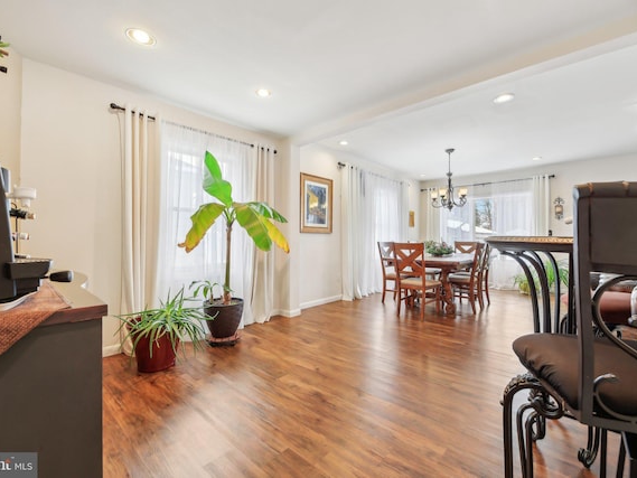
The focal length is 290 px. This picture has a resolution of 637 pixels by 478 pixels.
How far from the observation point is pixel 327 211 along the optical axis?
15.1ft

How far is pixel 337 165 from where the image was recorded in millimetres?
4793

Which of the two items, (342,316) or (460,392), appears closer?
(460,392)

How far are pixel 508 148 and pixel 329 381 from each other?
4.45m

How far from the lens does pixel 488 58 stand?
7.06 ft

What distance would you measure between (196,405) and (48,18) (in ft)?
8.37

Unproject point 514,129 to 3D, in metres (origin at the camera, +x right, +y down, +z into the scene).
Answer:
(2.51, -1.41, 3.69)

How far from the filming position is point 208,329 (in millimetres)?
2873

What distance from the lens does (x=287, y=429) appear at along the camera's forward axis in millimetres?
1532

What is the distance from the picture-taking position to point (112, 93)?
2549mm

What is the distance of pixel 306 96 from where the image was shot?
9.10 feet

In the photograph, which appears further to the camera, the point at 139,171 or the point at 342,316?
the point at 342,316

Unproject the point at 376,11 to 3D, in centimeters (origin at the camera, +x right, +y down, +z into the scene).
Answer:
(35, -135, 171)

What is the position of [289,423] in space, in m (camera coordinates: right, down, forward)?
(-0.16, 1.01, 1.58)

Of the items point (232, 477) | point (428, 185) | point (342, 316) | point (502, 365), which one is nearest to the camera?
point (232, 477)

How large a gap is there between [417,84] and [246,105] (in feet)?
5.44

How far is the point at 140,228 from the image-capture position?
2612 millimetres

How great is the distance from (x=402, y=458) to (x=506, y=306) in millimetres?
3919

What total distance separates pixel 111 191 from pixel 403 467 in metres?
2.92

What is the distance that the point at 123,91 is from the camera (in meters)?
2.61

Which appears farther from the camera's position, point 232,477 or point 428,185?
point 428,185

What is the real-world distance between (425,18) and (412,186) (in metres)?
5.33

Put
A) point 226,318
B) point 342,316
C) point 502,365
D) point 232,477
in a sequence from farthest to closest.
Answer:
1. point 342,316
2. point 226,318
3. point 502,365
4. point 232,477
